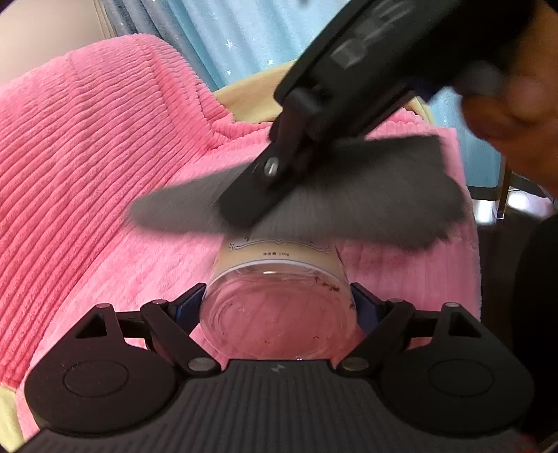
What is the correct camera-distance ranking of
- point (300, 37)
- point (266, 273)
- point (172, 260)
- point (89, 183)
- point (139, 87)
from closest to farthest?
point (266, 273)
point (172, 260)
point (89, 183)
point (139, 87)
point (300, 37)

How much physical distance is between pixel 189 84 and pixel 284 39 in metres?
0.305

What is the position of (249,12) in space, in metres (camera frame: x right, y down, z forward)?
(-0.101, -0.632, 0.561)

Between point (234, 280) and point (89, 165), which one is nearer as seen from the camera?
point (234, 280)

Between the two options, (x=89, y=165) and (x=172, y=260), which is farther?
(x=89, y=165)

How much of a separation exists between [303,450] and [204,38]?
35.08 inches

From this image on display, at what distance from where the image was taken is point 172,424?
0.038 metres

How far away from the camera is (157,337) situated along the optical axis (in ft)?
0.241

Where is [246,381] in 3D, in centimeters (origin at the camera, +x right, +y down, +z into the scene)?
(-0.9, 3.7, 5.4)

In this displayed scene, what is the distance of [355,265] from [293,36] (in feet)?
2.367

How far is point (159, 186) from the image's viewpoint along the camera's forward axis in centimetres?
54.5

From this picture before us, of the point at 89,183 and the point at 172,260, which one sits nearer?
the point at 172,260

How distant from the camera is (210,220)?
0.417 feet

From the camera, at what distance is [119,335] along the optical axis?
6.8 cm

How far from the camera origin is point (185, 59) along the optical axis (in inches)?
25.04

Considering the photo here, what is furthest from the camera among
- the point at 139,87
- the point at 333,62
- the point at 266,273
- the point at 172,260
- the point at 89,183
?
the point at 139,87

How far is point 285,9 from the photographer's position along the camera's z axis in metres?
0.557

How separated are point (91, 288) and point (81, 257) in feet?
0.250

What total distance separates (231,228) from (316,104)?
0.074 m

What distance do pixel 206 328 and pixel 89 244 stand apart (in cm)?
41.0

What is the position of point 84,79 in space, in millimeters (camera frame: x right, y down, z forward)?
(-429, -323, 365)

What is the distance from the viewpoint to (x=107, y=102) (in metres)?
0.420

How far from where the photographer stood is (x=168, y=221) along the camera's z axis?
5.61 inches
